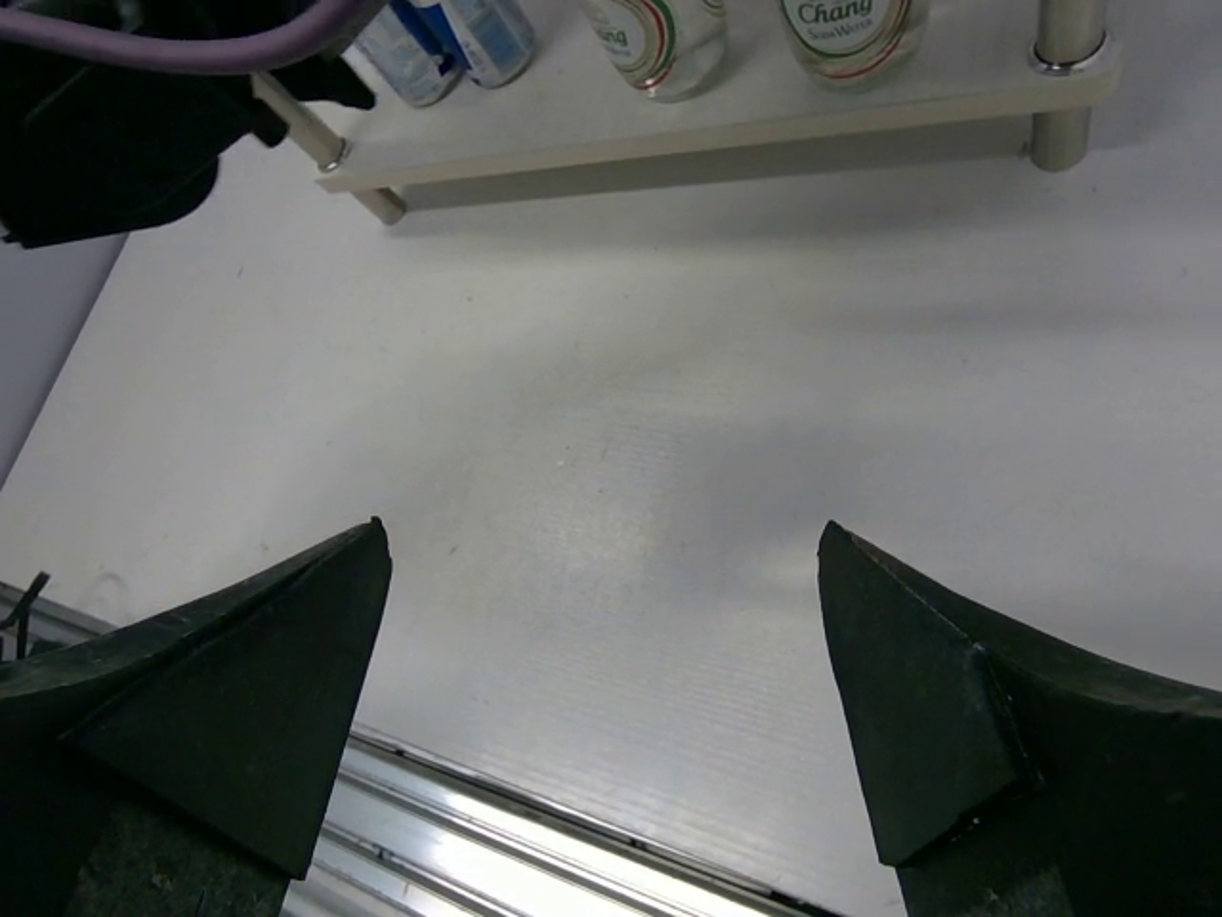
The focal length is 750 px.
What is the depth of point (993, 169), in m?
0.38
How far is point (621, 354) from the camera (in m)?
0.44
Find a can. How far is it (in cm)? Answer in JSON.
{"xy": [485, 33], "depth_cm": 44.9}
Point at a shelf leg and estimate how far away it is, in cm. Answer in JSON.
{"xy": [312, 134], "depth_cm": 51.0}
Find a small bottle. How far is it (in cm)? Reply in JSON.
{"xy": [663, 46], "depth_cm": 37.0}
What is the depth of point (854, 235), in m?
0.40
